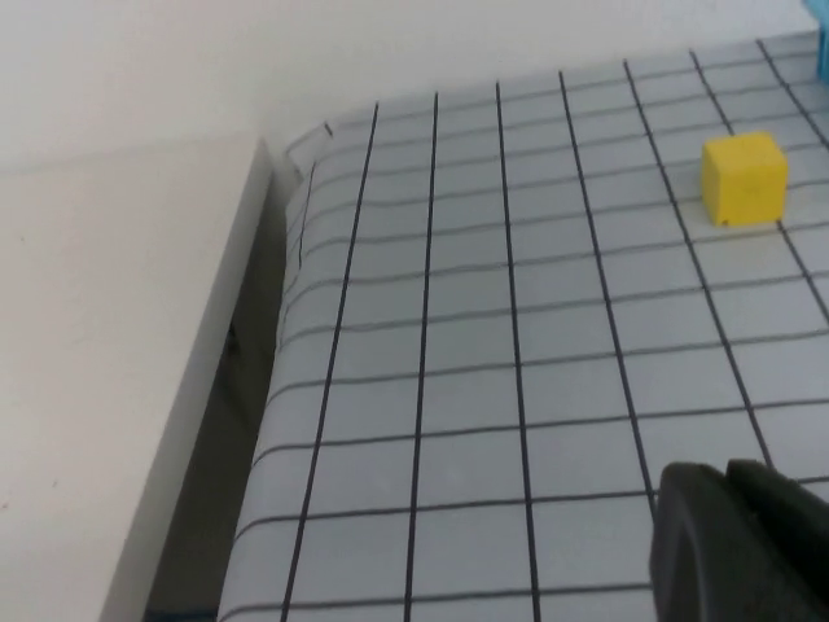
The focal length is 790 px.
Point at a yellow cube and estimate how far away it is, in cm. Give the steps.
Position in the image: (745, 176)
Edge pixels: (741, 133), (747, 225)
Apparent size = √((747 − 741)² + (225 − 133)²) = 92 px
Actual size ≈ 5.3 cm
Distance = focal length × actual size ÷ apparent size = 790 × 5.3 ÷ 92 = 45.5 cm
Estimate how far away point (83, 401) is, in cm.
45.6
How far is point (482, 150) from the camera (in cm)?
58.4
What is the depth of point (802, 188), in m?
0.477
